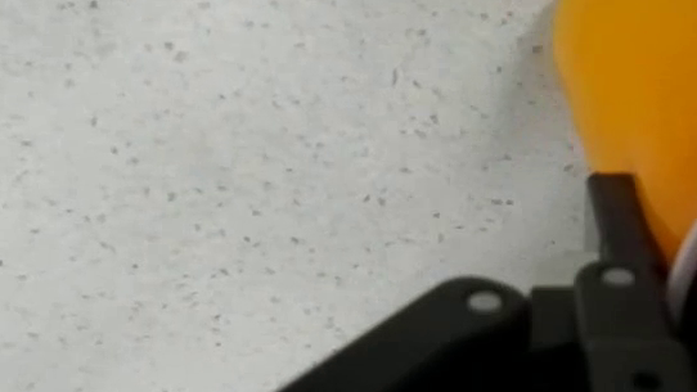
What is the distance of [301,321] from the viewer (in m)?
0.332

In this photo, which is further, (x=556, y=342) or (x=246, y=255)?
(x=246, y=255)

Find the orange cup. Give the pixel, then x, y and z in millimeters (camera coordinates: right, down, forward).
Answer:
(695,32), at (60, -28, 157)

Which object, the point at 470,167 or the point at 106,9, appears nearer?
the point at 106,9

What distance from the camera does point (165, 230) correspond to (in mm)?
310

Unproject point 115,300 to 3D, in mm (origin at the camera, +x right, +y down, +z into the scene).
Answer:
(-77, 34, 329)

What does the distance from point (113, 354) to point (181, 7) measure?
0.140 metres

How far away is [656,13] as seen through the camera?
17.7 cm

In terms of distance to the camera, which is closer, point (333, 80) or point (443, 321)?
point (443, 321)

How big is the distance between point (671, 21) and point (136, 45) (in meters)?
0.157

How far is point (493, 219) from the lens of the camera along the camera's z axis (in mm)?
302

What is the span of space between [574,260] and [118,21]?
0.516ft

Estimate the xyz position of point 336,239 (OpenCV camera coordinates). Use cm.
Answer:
(-0.3, 1.4, 31.0)

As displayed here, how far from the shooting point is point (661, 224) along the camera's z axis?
0.140m

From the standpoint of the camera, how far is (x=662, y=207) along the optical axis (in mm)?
141

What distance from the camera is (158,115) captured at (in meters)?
0.284

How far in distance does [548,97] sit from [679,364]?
7.22 inches

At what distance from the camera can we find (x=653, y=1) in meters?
0.183
